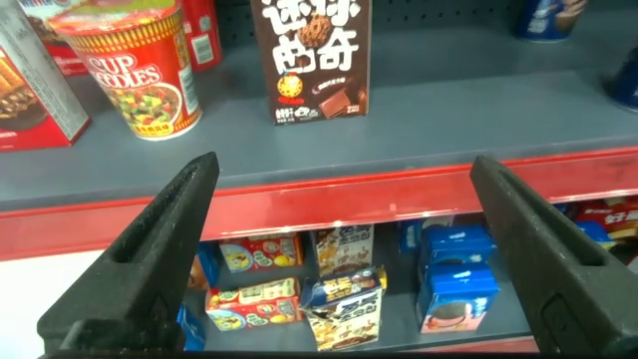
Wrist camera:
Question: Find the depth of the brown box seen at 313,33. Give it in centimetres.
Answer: Close to 23.4 centimetres.

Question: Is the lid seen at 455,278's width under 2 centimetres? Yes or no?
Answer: no

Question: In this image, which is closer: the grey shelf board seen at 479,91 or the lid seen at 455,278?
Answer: The closer one is the grey shelf board.

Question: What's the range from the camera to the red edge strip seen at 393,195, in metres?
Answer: I'd estimate 0.243 metres.

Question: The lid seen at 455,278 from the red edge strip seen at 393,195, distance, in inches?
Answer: Looks like 10.6 inches.

